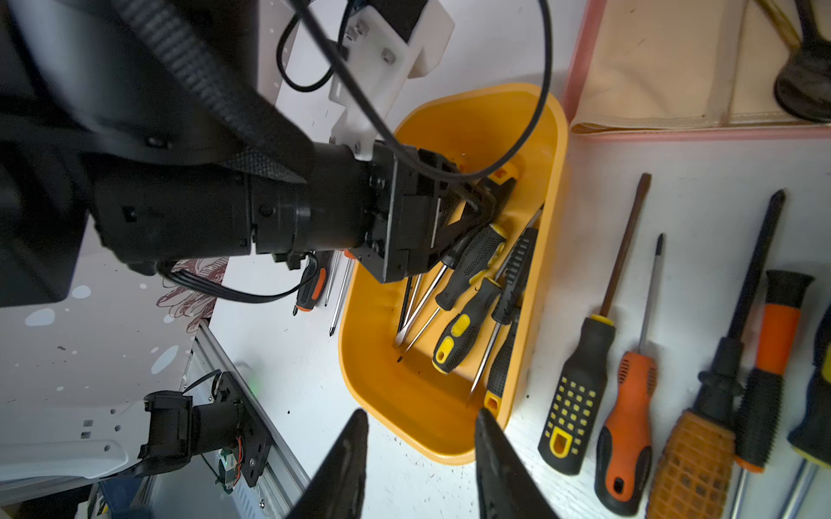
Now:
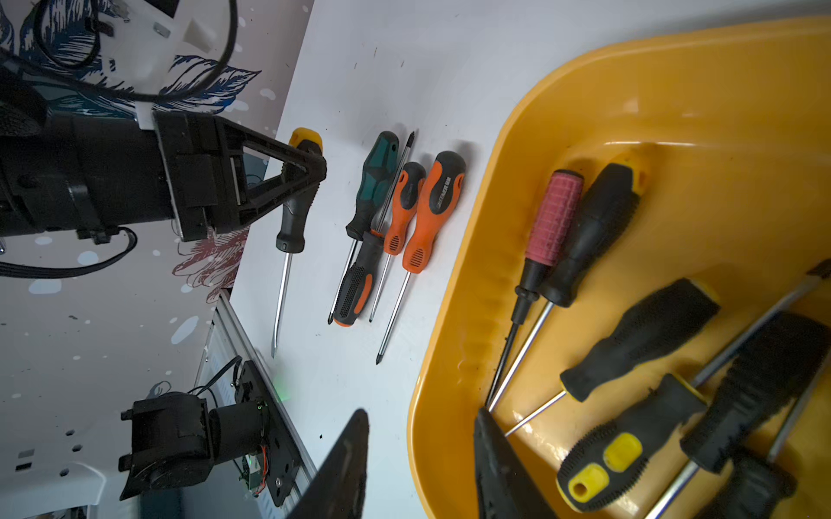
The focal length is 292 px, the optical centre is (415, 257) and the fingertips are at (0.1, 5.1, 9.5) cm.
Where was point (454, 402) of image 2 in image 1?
[374, 331]
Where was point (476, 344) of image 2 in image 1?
[391, 292]
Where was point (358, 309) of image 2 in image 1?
[315, 295]
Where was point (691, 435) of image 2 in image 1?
[495, 308]
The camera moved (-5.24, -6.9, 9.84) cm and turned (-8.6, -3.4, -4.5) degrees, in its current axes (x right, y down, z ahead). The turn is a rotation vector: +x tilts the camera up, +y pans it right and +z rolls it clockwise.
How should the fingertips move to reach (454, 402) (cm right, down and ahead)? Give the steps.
Match in image 1: (374, 331)
Lens distortion: small
Corrected for the turn = (374, 331) rotated by (8.6, 3.4, 4.5) degrees = (389, 283)
Disparity in y = 283 − 402 = -119 px
Pixels from centre = 283 − 257 = 26 px
Depth = (focal length × move down − pixels from centre × move ahead) / disparity = (292 × (-6.9) − 26 × 9.84) / (-119) = (-2014.8 − 255.84) / (-119) = -2270.64 / (-119) = 19.1 cm
Right of the camera ≈ 2.5 cm
Down from the camera ≈ 8.9 cm
From the fingertips = (right, down, depth) − fingertips = (2.5, 8.9, 19.1) − (0.1, 5.1, 9.5) = (2.4, 3.8, 9.6) cm
Between the fingers? no
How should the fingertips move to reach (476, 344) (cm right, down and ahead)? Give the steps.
Match in image 1: (391, 292)
Lens distortion: small
Corrected for the turn = (391, 292) rotated by (8.6, 3.4, 4.5) degrees = (408, 247)
Disparity in y = 247 − 344 = -97 px
Pixels from centre = 247 − 257 = -10 px
Depth = (focal length × move down − pixels from centre × move ahead) / disparity = (292 × (-6.9) − (-10) × 9.84) / (-97) = (-2014.8 − (-98.4)) / (-97) = -1916.4 / (-97) = 19.8 cm
Right of the camera ≈ 4.1 cm
Down from the camera ≈ 5.5 cm
From the fingertips = (right, down, depth) − fingertips = (4.1, 5.5, 19.8) − (0.1, 5.1, 9.5) = (4.0, 0.4, 10.3) cm
Between the fingers? no
